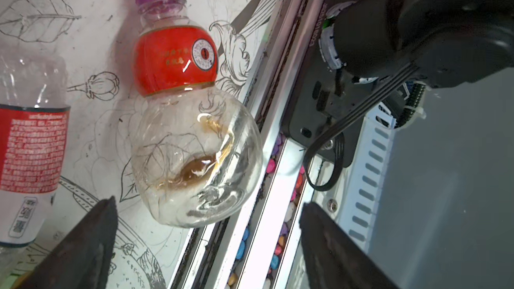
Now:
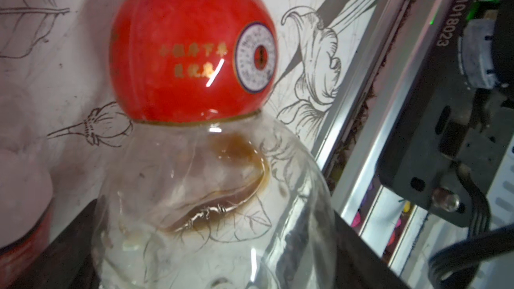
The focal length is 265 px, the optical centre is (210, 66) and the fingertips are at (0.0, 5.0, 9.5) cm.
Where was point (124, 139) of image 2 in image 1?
[112, 96]
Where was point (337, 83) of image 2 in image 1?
[248, 68]
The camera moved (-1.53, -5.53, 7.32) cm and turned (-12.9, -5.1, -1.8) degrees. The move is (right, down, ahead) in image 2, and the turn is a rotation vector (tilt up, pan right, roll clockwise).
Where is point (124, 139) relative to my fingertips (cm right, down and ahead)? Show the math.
Same point in image 1: (112, 96)
Lens distortion: small
With the camera's turn undone = (112, 96) rotated by (12.9, 5.1, 1.8) degrees = (138, 33)
Shift in y = 33 - 139 = -106 px
Pixels from centre = 33 - 66 = -33 px
Depth = (focal length · move down - pixels from centre · move ahead) / shift = (265 · (-5.53) - (-33) · 7.32) / (-106) = (-1465.45 - (-241.56)) / (-106) = -1223.89 / (-106) = 11.5 cm
Right of the camera ≈ -3.8 cm
Down from the camera ≈ 3.0 cm
Offset = (right, down, depth) - fingertips = (-3.8, 3.0, 11.5) - (0.0, 5.0, 9.5) = (-3.8, -2.0, 2.0) cm
Is that point where the fingertips would close? no
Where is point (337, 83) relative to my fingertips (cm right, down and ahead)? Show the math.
Same point in image 1: (248, 68)
Lens distortion: small
With the camera's turn undone = (248, 68) rotated by (12.9, 5.1, 1.8) degrees = (275, 9)
Shift in y = 9 - 83 = -74 px
Pixels from centre = 9 - 66 = -57 px
Depth = (focal length · move down - pixels from centre · move ahead) / shift = (265 · (-5.53) - (-57) · 7.32) / (-74) = (-1465.45 - (-417.24)) / (-74) = -1048.21 / (-74) = 14.2 cm
Right of the camera = (x - centre x) · depth / focal length = (337 - 210) · 14.2 / 265 = 6.8 cm
Down from the camera = (y - centre y) · depth / focal length = (83 - 66) · 14.2 / 265 = 0.9 cm
Offset = (right, down, depth) - fingertips = (6.8, 0.9, 14.2) - (0.0, 5.0, 9.5) = (6.8, -4.1, 4.7) cm
Is that point where the fingertips would close? no
